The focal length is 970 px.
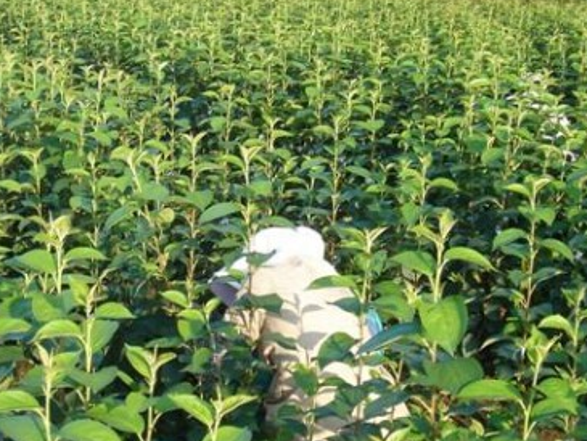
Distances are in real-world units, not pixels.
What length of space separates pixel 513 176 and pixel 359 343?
7.13 feet

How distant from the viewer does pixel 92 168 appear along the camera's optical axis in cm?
450

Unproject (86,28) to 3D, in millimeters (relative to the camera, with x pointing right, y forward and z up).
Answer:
(-2266, 10799, 2100)

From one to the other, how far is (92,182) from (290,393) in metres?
1.63

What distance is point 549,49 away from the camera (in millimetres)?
9448

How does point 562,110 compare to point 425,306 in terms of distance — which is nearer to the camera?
point 425,306

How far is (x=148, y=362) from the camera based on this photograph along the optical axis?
8.14ft

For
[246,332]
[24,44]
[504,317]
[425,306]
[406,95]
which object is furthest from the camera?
[24,44]

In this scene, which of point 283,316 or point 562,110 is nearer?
point 283,316

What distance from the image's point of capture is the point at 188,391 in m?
2.80

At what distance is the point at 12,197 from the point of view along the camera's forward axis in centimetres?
553

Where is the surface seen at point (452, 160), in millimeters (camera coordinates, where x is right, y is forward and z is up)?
(914, 5573, 346)

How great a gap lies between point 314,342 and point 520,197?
188 centimetres

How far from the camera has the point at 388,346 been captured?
2442 millimetres

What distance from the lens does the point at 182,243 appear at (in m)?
3.86

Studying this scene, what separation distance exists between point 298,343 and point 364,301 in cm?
64

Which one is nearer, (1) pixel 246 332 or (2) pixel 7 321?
(2) pixel 7 321

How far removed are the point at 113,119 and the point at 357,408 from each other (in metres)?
4.47

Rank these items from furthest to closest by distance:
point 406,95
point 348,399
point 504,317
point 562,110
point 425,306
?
point 406,95, point 562,110, point 504,317, point 348,399, point 425,306

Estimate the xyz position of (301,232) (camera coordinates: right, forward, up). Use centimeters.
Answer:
(3, 376, -5)

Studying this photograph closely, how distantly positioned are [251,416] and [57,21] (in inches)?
357

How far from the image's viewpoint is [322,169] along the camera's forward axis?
504 centimetres

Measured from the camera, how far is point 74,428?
6.40 feet
